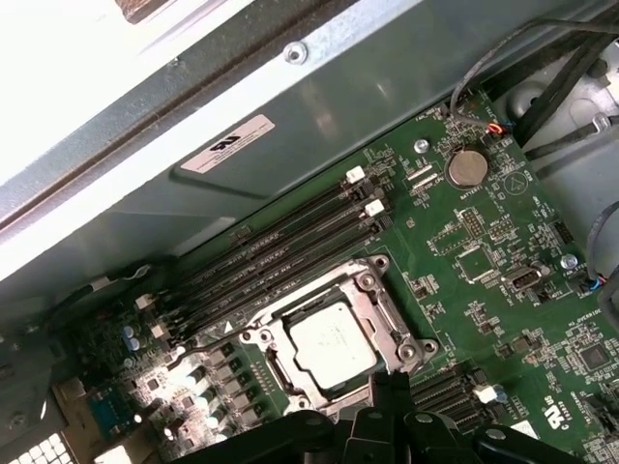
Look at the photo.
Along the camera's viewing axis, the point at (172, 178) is 119 mm out.
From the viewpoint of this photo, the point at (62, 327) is 229 mm away.
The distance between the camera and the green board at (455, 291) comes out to 215 mm.
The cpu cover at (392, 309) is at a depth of 216 mm.
